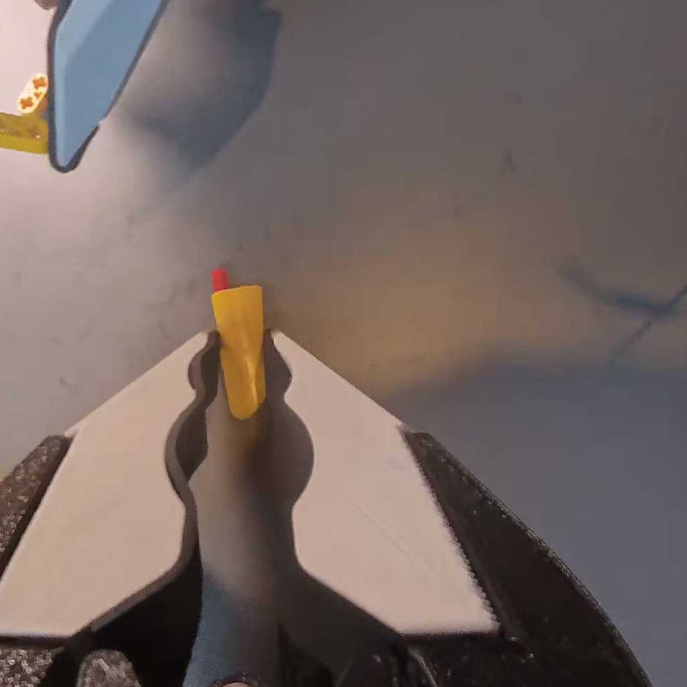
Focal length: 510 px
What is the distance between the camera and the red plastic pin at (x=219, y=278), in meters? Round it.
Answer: Close to 0.15 meters.
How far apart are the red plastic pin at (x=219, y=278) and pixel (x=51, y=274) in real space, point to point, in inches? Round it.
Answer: Close to 2 inches.
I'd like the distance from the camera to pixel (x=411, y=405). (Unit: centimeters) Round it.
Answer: About 16 centimeters from the camera.
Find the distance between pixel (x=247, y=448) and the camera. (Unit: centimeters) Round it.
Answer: Its depth is about 15 centimeters.
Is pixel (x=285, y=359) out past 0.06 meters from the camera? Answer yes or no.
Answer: Yes.
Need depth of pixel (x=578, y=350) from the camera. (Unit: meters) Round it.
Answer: The camera is 0.16 meters from pixel (x=578, y=350).
